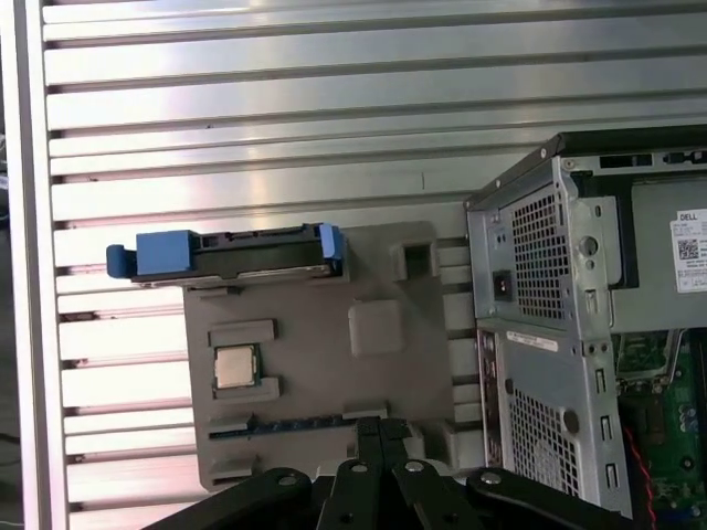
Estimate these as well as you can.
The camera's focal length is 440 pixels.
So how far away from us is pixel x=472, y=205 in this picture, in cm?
Around 36 cm
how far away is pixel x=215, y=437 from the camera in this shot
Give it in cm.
Around 34 cm
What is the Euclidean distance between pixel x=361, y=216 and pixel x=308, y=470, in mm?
Around 219 mm
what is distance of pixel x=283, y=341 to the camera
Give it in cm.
Around 37 cm
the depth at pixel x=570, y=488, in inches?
Around 9 in
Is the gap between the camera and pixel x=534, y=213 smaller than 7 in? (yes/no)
No
